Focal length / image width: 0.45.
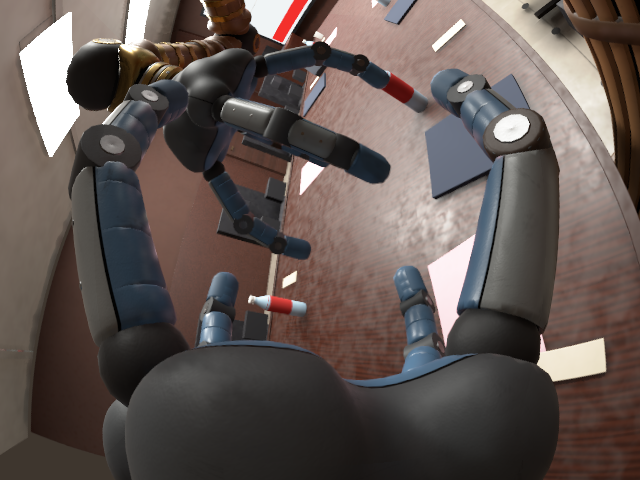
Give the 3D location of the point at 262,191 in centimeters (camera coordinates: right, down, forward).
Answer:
(-101.8, -85.9, 497.3)

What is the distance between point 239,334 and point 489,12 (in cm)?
259.3

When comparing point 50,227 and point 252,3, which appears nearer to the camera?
point 50,227

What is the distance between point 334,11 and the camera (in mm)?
2868

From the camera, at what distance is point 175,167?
430.1 cm

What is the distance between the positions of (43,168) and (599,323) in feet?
13.69

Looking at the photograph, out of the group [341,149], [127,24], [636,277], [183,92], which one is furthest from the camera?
[127,24]

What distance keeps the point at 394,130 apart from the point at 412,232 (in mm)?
473

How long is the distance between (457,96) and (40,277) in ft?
15.01

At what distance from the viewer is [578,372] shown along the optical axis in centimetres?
31.6

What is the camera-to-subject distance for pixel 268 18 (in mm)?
4033

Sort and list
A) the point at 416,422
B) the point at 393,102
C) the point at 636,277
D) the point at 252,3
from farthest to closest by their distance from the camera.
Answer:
the point at 252,3 > the point at 393,102 > the point at 636,277 > the point at 416,422

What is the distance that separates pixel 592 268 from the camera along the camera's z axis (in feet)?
1.16

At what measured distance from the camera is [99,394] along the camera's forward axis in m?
2.59

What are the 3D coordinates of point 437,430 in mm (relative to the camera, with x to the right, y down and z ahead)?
(20, 32, 38)

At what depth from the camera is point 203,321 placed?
180mm

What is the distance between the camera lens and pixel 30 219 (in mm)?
2091

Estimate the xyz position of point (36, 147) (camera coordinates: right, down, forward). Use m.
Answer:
(-2.970, -0.969, 1.845)

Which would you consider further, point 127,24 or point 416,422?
point 127,24

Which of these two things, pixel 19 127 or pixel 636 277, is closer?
pixel 636 277

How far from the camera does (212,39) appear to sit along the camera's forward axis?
0.42 m

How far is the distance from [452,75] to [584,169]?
56.0 cm

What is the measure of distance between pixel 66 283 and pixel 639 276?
4805 mm
